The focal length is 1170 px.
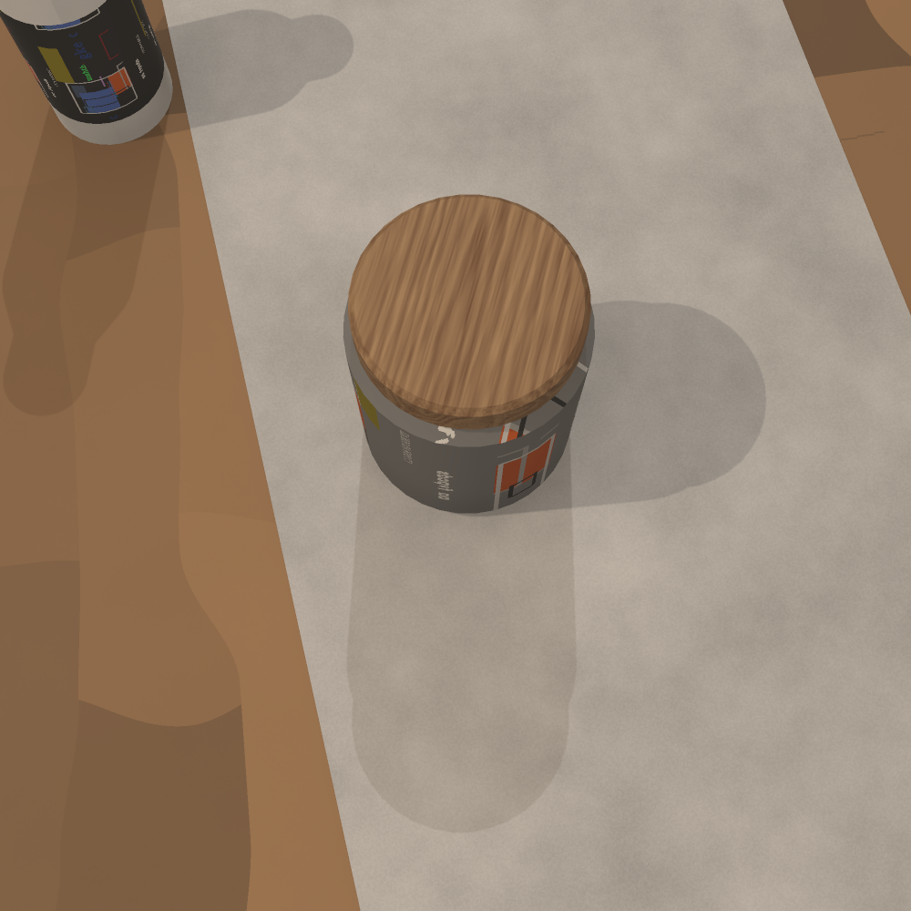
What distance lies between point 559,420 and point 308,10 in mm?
241

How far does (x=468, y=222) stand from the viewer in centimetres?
34.6

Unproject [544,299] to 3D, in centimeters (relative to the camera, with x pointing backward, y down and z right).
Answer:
(-33.9, -4.5, 2.6)

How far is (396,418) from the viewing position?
1.141 ft

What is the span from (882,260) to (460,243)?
0.662 feet

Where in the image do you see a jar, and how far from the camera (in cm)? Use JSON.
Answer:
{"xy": [468, 350], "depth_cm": 33.4}

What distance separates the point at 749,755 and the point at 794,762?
0.02 metres

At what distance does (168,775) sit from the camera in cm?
40.1

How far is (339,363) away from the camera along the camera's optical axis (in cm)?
44.6

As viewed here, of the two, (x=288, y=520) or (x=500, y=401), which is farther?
(x=288, y=520)

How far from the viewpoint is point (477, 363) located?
333mm

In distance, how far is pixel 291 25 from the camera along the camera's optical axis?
0.49 meters

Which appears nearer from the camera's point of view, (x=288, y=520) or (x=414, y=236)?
(x=414, y=236)

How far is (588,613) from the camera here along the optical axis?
1.368 ft

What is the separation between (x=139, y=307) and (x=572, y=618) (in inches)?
8.04

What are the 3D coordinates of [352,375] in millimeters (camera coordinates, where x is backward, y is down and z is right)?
(-360, -25, -32)

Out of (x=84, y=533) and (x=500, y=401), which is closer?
(x=500, y=401)

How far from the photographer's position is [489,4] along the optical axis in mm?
494
